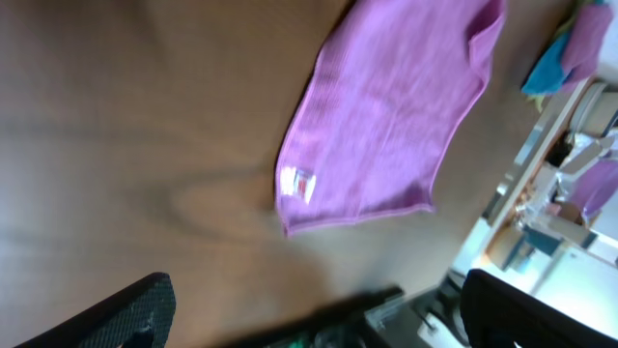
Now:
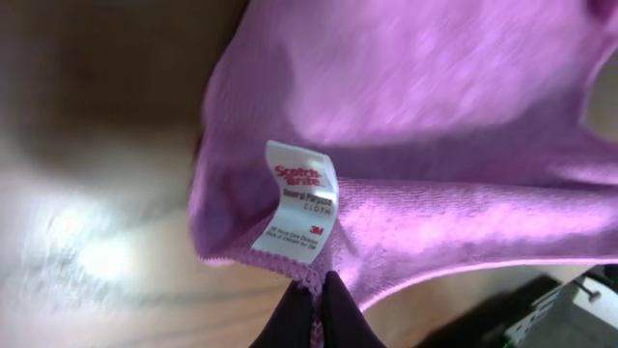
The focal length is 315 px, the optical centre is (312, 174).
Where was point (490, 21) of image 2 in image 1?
[384, 116]
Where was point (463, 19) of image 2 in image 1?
[372, 112]
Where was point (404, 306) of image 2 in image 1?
[307, 279]
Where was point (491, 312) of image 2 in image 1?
[358, 302]
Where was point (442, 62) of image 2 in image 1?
[358, 131]
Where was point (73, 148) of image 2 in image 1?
[193, 137]
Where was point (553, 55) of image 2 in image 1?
[414, 140]
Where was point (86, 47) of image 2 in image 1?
[218, 96]
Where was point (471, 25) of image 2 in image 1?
[375, 116]
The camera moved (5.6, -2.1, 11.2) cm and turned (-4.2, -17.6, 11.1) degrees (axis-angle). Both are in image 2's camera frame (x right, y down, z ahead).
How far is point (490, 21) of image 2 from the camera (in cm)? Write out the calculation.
Same point in image 1: (384, 116)
Lens distortion: small
With the camera's turn undone = (384, 116) rotated by (4.2, 17.6, -11.1) degrees = (482, 58)
Shift in y = 58 - 21 = 37 px
Pixels from centre = 58 - 174 = -116 px
Depth = (focal length * move down - pixels from centre * move ahead) / shift = (315 * (-2.1) - (-116) * 11.2) / 37 = (-661.5 - (-1299.2)) / 37 = 637.7 / 37 = 17.2 cm
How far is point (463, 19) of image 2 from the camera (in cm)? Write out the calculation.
Same point in image 1: (372, 112)
Lens distortion: small
With the camera's turn undone = (372, 112) rotated by (4.2, 17.6, -11.1) degrees = (466, 57)
Shift in y = 57 - 19 = 38 px
Pixels from centre = 57 - 174 = -117 px
Depth = (focal length * move down - pixels from centre * move ahead) / shift = (315 * (-2.1) - (-117) * 11.2) / 38 = (-661.5 - (-1310.4)) / 38 = 648.9 / 38 = 17.1 cm
